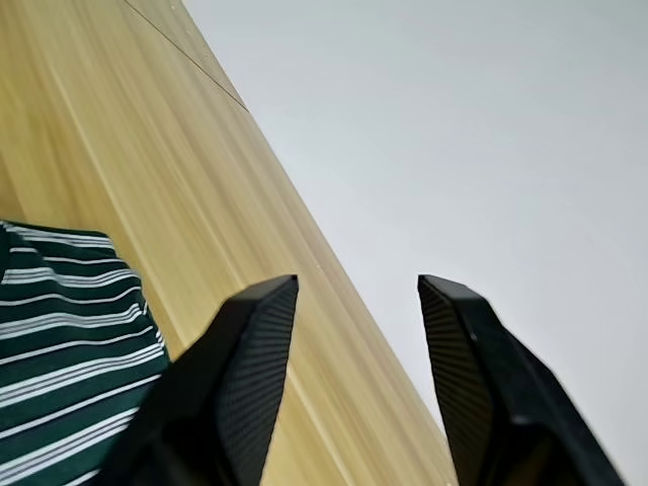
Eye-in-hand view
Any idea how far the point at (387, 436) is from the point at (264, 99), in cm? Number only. 70.1
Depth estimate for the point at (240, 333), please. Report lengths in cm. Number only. 6.4
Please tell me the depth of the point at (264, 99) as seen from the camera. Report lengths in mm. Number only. 686
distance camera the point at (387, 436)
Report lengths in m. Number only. 0.466
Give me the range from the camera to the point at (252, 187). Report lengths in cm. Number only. 52.8
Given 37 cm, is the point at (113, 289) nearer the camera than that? yep
